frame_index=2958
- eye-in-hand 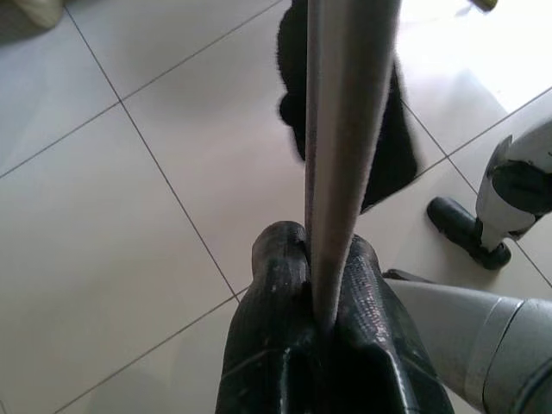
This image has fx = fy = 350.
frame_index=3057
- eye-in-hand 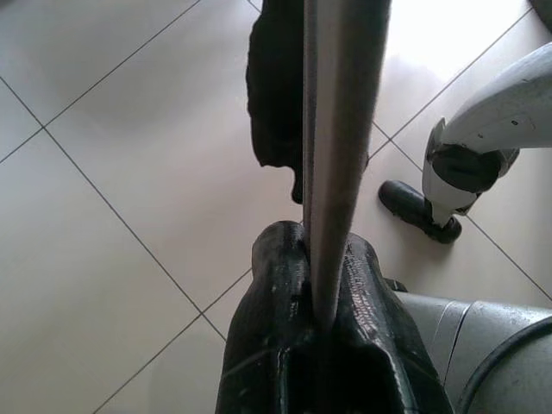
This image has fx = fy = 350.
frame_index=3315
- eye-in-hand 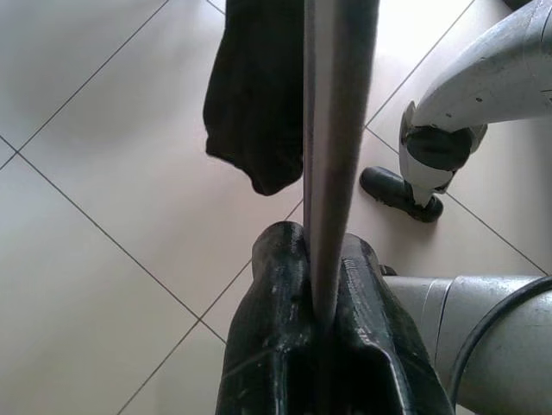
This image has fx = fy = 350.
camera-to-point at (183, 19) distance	83.2 cm.
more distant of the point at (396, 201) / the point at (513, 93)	The point at (396, 201).
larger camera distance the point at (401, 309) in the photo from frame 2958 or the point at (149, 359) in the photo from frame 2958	The point at (149, 359) in the photo from frame 2958.
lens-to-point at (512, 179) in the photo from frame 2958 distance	45.7 cm.
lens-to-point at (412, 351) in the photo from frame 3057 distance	6.0 cm.
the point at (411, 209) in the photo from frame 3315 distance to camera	76.8 cm.
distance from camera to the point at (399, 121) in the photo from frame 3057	80.8 cm.
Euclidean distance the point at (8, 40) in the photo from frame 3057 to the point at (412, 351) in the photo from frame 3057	112.0 cm.
